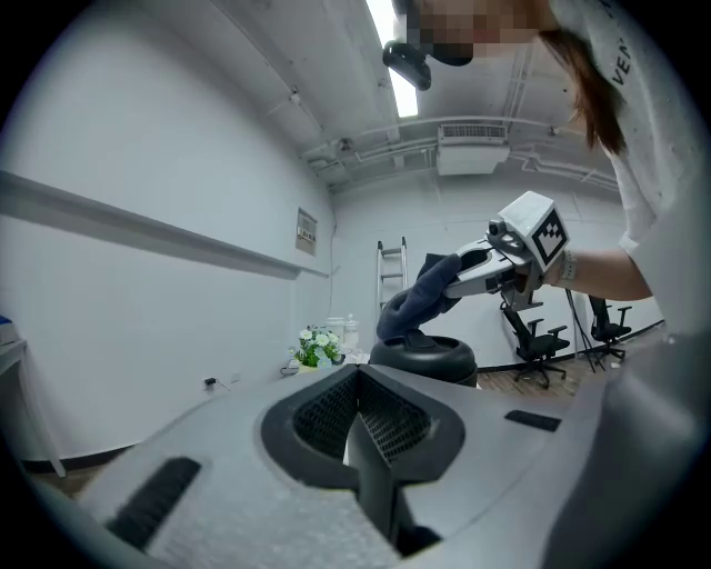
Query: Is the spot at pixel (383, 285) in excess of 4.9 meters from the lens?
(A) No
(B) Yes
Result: A
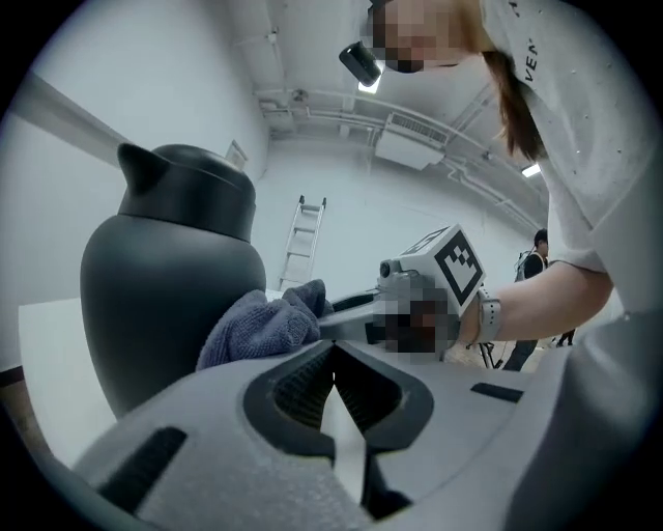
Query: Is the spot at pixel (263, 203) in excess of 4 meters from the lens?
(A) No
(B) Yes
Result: A
